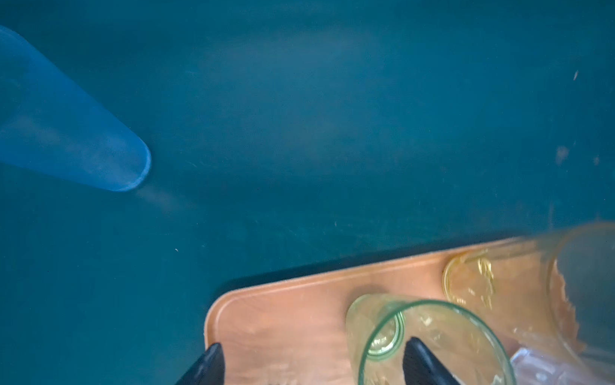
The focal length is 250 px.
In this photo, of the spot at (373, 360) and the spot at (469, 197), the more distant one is the spot at (469, 197).
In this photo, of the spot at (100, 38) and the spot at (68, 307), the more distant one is the spot at (100, 38).
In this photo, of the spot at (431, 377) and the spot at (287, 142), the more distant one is the spot at (287, 142).
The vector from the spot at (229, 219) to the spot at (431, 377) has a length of 25.3 cm.
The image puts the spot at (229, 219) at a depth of 28.9 cm.
